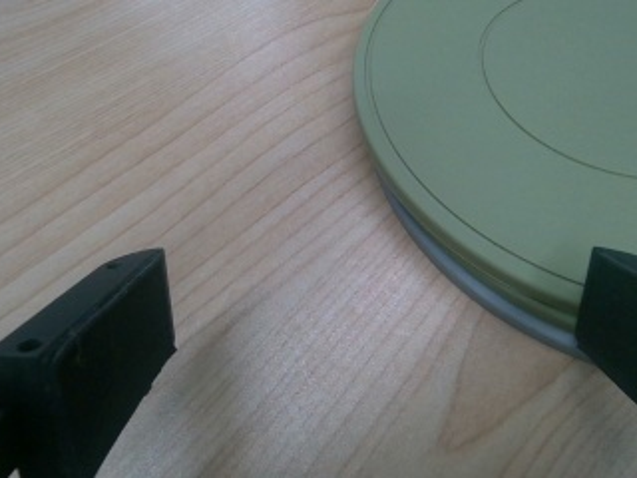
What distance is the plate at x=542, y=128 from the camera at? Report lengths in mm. 104 mm, roughly.
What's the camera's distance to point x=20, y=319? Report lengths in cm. Looks like 11.6 cm.
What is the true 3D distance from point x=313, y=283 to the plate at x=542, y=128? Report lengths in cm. Around 6.9 cm.
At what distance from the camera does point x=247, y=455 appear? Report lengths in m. 0.097 m, roughly.
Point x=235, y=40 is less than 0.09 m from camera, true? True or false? False.
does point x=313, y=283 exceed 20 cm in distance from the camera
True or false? False.
